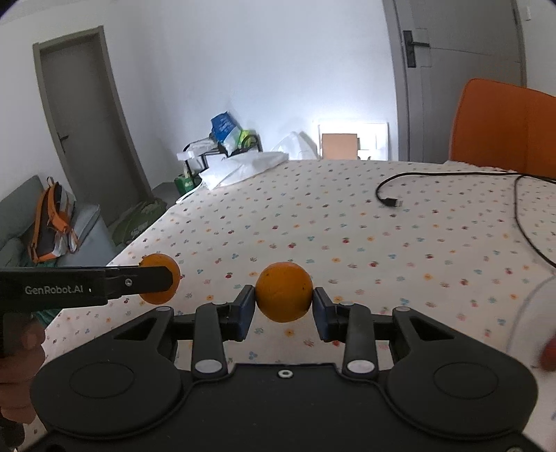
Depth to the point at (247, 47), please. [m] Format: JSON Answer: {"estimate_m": 1.445}
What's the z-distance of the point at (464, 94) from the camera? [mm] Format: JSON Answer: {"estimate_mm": 441}
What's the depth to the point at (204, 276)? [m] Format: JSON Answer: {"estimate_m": 0.259}
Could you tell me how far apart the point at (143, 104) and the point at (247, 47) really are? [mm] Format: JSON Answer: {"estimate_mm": 1274}
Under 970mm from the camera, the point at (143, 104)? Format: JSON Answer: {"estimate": false}
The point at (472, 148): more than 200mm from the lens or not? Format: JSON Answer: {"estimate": true}
